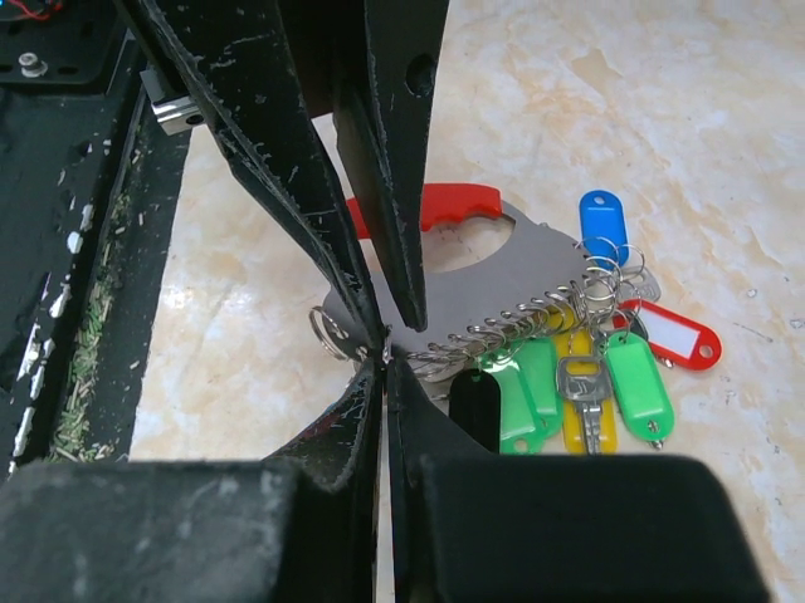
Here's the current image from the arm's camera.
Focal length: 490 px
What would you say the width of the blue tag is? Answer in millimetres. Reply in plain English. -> About 23 mm across.
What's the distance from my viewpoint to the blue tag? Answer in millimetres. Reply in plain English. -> Maybe 259 mm.
